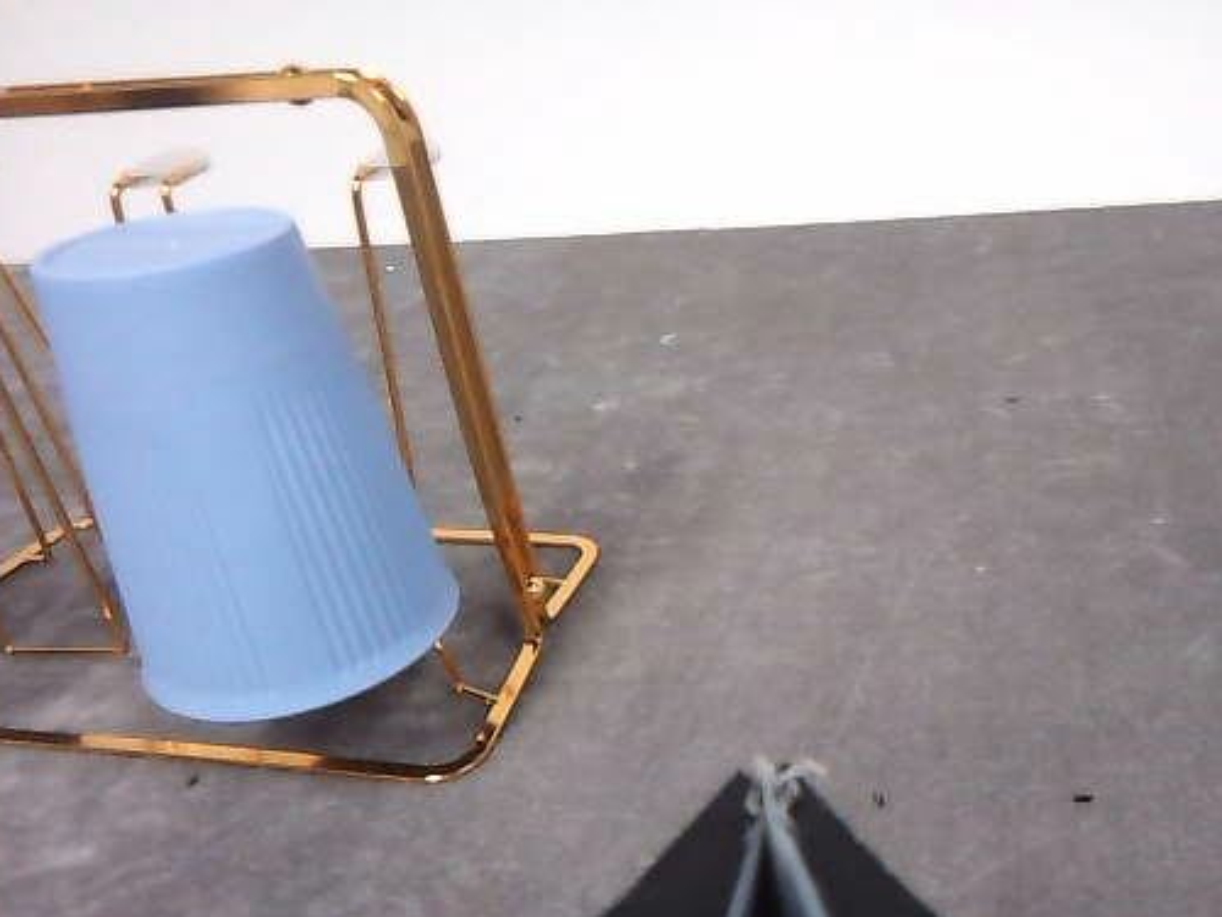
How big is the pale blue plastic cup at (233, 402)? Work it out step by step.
Actual span ≈ 11.9 cm
Edges: (180, 214), (320, 706)
Span in the image = sqrt((320 - 180)^2 + (706 - 214)^2) = 512 px
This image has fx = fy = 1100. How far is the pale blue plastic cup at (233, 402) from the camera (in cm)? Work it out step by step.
Distance from the camera = focal length * actual span / span in the image = 1100 * 11.9 / 512 = 25.6 cm
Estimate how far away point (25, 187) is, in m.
0.741
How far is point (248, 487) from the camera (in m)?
0.249
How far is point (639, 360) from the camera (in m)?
0.552
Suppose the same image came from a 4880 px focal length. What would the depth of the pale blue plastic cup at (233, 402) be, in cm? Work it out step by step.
Distance from the camera = focal length * actual span / span in the image = 4880 * 11.9 / 512 = 113.4 cm
